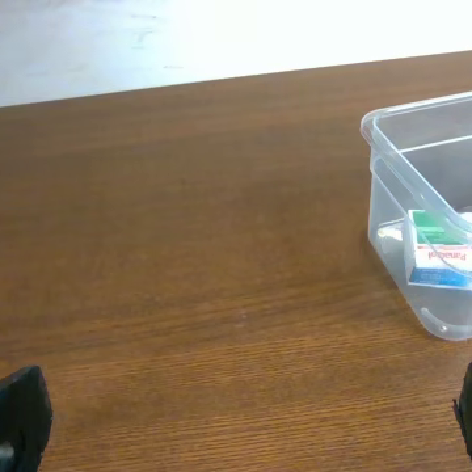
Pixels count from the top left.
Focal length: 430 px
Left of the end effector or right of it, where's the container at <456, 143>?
Right, I think.

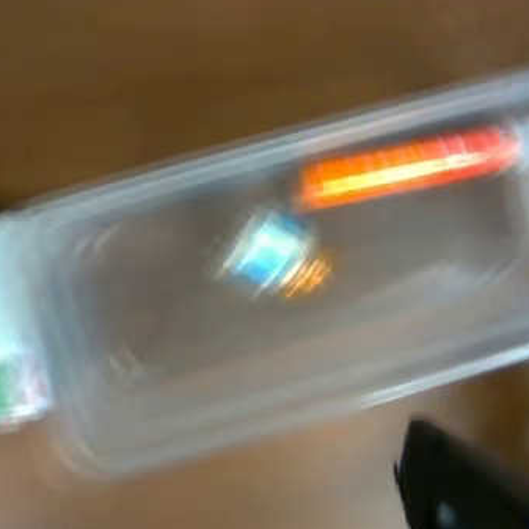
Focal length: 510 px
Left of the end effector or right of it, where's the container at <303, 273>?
Right, I think.

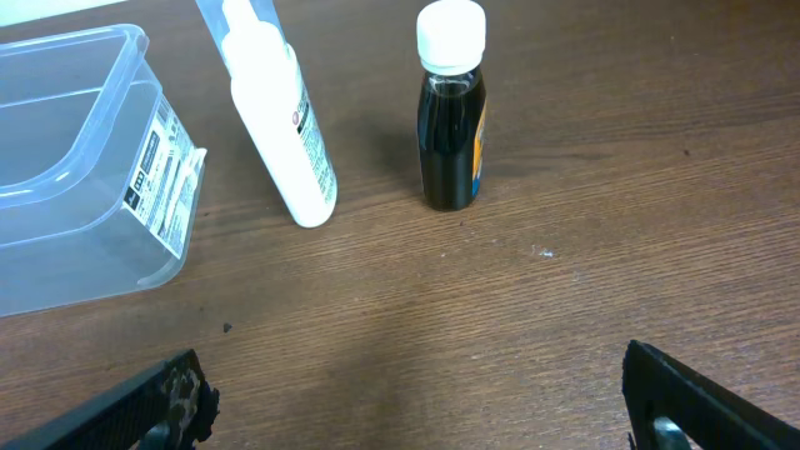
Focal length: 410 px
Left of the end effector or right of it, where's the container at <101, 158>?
Left, I think.

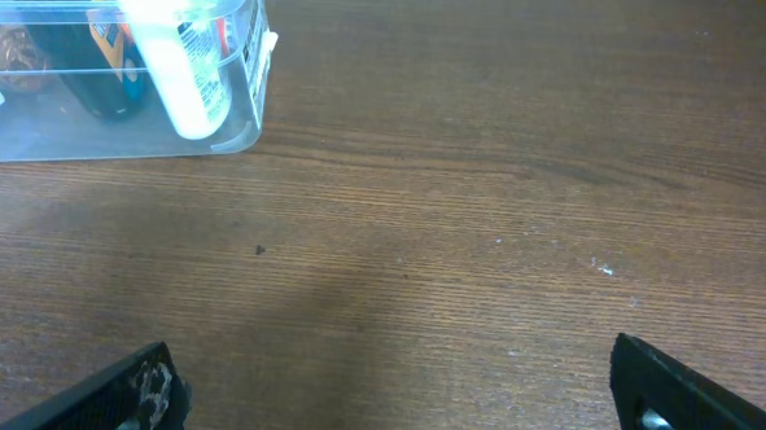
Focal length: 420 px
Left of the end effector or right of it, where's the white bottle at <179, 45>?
Left, I think.

